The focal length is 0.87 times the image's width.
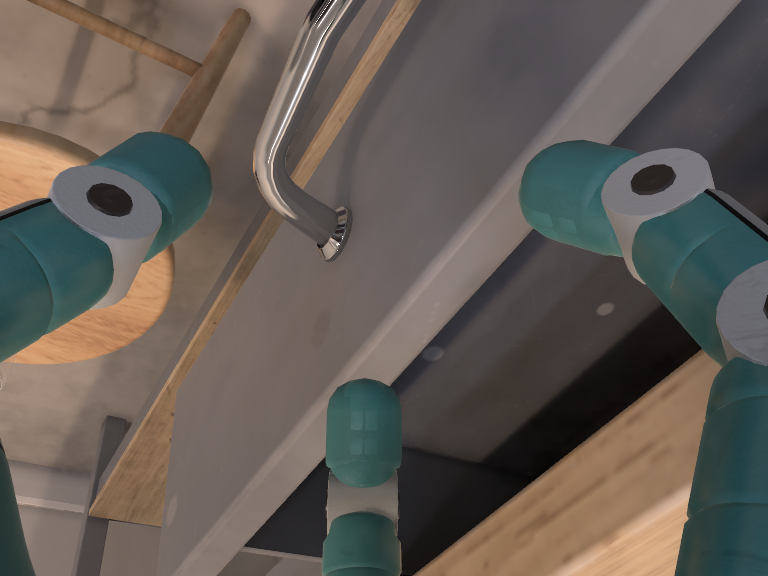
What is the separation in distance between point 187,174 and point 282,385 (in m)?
0.16

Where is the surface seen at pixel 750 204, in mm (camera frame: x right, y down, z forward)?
(180, -41, 331)

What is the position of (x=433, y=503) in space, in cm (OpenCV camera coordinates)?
(3.1, 13.3, 41.7)

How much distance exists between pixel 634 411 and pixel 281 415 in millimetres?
120

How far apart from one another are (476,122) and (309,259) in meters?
0.10

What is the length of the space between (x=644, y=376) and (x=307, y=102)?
306 millimetres

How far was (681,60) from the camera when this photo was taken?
0.480 feet

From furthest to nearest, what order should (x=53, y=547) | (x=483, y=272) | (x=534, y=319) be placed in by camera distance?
(x=53, y=547)
(x=534, y=319)
(x=483, y=272)

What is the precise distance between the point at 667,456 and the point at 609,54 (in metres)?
0.13

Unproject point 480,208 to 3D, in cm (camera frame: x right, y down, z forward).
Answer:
(2.4, -2.0, 16.9)

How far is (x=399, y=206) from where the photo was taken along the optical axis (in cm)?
20.8

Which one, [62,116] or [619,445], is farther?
[62,116]

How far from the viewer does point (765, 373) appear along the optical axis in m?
0.06

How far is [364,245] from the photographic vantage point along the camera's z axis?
0.22m

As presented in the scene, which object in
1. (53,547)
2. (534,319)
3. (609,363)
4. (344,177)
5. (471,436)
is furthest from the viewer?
(53,547)

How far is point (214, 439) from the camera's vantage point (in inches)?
11.52

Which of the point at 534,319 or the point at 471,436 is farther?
the point at 471,436

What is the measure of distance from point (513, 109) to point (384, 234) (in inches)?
2.35

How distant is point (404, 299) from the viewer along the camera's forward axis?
18.8 cm

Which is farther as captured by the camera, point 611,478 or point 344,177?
point 344,177

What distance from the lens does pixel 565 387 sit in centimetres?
41.7

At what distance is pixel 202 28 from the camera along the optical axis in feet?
3.13

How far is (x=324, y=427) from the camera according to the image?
22.2cm
